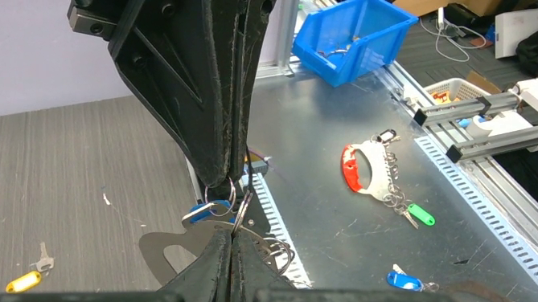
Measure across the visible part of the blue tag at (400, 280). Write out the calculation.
Real span ~ 5.4 cm
Endpoints: (387, 276), (423, 287)
Span in the image = sqrt((423 - 387)**2 + (287 - 276)**2) = 38 px
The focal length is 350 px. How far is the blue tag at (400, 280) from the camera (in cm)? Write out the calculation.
Depth = focal length * real span / span in the image = 350 * 5.4 / 38 = 49.7 cm
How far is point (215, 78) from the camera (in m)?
0.144
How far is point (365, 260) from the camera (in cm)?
54.3
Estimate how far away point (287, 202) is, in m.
0.608
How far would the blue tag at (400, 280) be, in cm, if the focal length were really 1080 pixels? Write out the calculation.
Depth = focal length * real span / span in the image = 1080 * 5.4 / 38 = 153.5 cm
